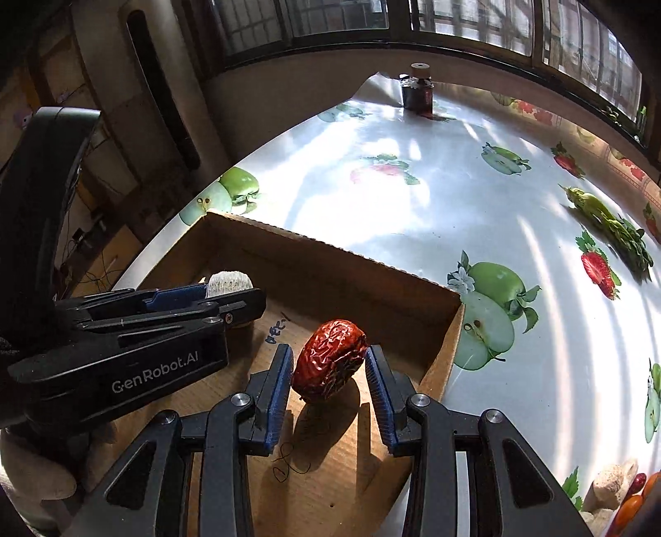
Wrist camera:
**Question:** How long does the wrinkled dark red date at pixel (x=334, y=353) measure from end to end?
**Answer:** 1.6 in

